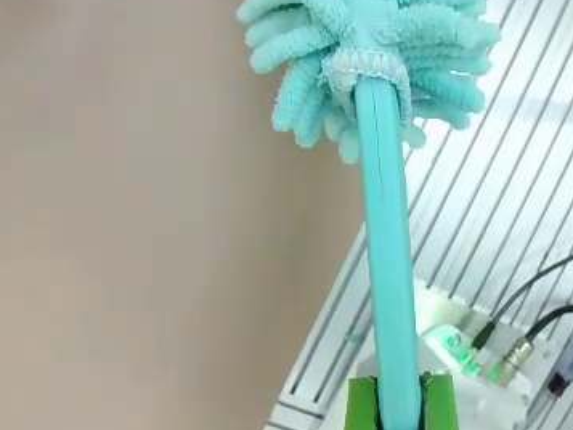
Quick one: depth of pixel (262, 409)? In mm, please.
Approximately 502 millimeters
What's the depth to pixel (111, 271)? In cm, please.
Approximately 47.2 centimeters
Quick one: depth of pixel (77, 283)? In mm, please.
Approximately 471 millimeters
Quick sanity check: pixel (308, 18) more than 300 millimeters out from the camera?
No
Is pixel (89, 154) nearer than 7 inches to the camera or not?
No
